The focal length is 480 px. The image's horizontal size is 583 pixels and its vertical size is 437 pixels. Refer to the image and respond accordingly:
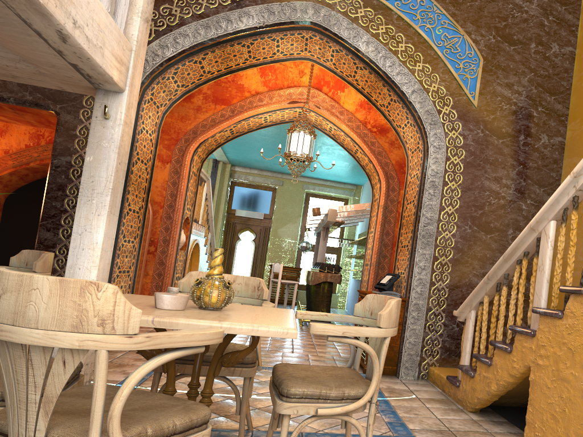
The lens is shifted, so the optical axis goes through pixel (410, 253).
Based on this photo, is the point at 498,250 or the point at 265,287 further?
the point at 498,250

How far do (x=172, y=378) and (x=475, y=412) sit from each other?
10.9 feet

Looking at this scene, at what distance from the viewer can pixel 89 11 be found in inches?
118

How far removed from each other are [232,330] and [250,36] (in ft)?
17.0

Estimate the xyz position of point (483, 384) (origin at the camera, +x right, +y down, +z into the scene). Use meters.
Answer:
(0.76, 1.29, 4.78)

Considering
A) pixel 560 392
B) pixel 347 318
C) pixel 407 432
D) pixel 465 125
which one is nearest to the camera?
pixel 347 318

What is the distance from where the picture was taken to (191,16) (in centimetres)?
587

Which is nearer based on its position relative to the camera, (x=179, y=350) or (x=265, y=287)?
(x=179, y=350)

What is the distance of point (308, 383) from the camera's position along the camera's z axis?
2.65m

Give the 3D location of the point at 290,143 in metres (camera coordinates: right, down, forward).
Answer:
(-2.04, -1.87, 8.22)

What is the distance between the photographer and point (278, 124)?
10252 millimetres

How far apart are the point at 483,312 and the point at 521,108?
3.31 m

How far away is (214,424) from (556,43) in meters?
6.56

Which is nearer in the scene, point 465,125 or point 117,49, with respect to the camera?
point 117,49

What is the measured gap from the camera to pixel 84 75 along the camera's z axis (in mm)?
3455

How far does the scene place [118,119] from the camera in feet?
12.2

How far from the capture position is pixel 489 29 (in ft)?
22.4

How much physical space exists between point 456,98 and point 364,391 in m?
5.00

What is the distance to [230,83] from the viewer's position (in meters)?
8.94

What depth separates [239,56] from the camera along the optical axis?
6.57 m

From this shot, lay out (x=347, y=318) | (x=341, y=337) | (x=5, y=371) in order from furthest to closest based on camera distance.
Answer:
(x=347, y=318)
(x=341, y=337)
(x=5, y=371)

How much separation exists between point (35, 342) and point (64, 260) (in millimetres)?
4848

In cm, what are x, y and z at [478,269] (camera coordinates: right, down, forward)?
(97, 23, 670)
